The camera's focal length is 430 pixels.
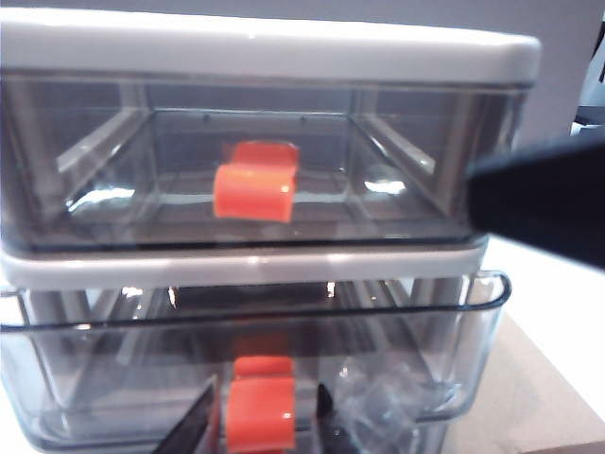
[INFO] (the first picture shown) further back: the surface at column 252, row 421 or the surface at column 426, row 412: The surface at column 426, row 412
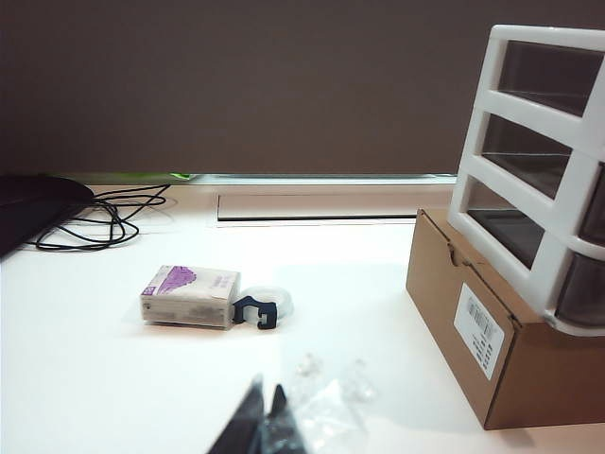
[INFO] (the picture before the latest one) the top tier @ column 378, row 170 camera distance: 105 mm
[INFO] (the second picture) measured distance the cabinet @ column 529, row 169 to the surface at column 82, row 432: 329 mm
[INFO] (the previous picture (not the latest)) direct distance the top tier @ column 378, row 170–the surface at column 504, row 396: 159 mm
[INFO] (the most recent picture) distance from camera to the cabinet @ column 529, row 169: 284 mm
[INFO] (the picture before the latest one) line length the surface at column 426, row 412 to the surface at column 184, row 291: 79 mm
